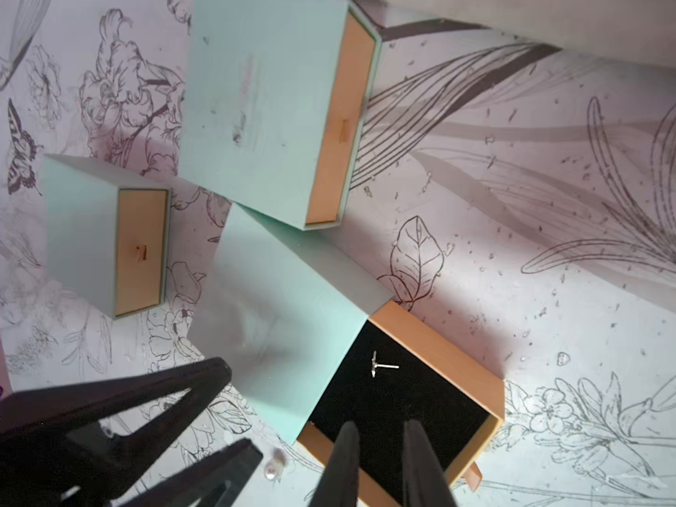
The mint jewelry box seen at (283, 51) is to the right of the end effector, true? Answer yes or no.
Answer: No.
find the forward offset of the mint jewelry box seen at (283, 51) from the fingertips along the gripper's pointing direction
(Unit: meters)
Answer: Around 0.101 m to go.
Gripper frame: the mint jewelry box seen at (283, 51)'s up/down offset from the tool axis? (Unit: meters)
Answer: Looks like 0.105 m up.
